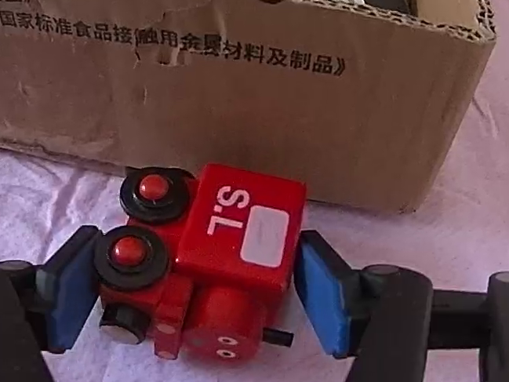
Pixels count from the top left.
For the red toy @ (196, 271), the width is 4 centimetres.
